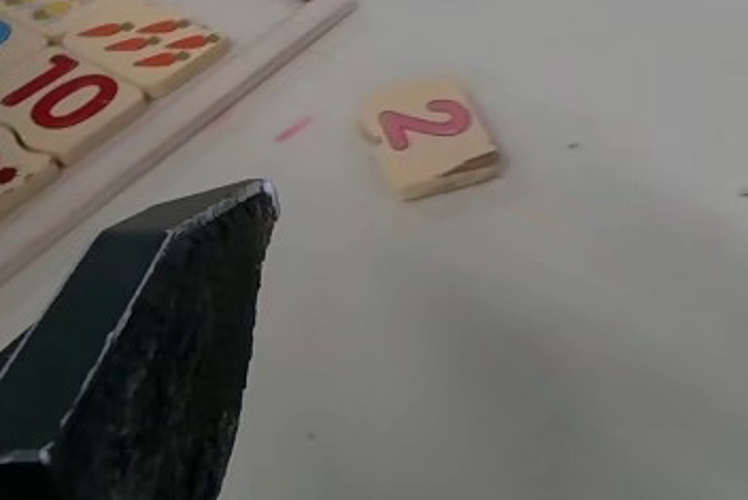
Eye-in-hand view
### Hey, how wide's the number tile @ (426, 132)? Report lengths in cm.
2.6 centimeters.

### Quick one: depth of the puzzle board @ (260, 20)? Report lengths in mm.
233 millimeters.

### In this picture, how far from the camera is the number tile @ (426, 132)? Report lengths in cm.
19.9 centimeters.

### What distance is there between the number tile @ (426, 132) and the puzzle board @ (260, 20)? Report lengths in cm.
6.7 centimeters.

